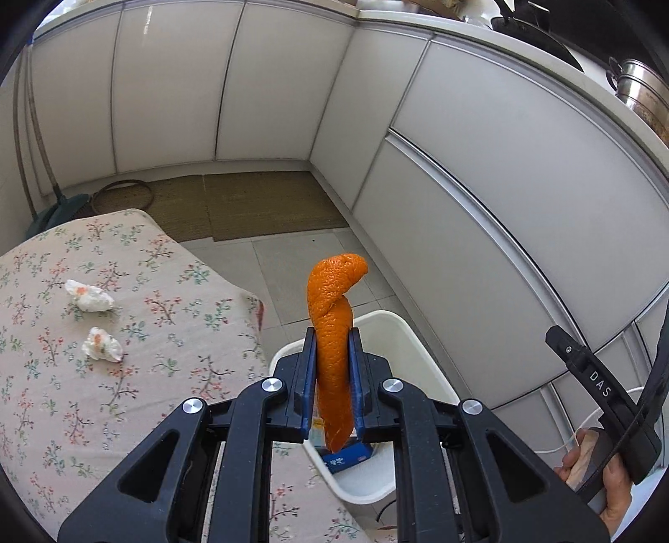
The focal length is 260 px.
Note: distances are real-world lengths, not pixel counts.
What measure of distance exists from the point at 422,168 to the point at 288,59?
59.8 centimetres

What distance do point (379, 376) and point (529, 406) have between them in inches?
21.94

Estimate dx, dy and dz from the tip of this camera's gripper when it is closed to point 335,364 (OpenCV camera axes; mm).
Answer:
(1, 3, -27)

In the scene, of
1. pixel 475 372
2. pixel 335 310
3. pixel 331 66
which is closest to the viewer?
pixel 335 310

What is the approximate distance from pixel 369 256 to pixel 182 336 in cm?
68.8

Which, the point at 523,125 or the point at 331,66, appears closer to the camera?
the point at 523,125

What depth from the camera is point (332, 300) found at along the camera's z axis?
0.112m

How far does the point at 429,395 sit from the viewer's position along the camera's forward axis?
1.157 ft

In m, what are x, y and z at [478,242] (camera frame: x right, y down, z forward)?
(0.299, -0.063, 0.473)

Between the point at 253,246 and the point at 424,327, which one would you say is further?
the point at 253,246

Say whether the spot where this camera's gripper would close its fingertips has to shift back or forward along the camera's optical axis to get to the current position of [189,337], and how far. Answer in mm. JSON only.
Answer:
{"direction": "forward", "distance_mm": 138}

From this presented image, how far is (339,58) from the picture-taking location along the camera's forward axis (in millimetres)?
696

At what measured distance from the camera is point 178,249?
34.6 centimetres

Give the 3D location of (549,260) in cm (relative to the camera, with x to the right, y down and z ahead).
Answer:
(38.5, -2.2, 34.2)

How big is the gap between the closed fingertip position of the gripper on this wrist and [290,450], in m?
0.184

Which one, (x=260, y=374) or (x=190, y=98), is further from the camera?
(x=190, y=98)

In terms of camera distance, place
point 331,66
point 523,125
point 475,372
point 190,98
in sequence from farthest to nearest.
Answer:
1. point 331,66
2. point 190,98
3. point 475,372
4. point 523,125

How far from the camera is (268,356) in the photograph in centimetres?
54.9

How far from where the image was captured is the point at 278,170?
1032 mm

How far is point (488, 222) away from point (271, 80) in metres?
0.799

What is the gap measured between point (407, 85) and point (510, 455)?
735 mm

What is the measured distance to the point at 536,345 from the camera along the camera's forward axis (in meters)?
0.376

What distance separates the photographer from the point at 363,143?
2.386 feet

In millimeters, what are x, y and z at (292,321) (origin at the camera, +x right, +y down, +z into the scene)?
(-103, 120, 628)

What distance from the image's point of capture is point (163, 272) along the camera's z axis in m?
0.315

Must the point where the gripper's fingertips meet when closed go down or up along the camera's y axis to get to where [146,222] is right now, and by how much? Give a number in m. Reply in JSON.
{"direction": "up", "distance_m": 0.120}

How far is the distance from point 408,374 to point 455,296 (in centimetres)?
25.1
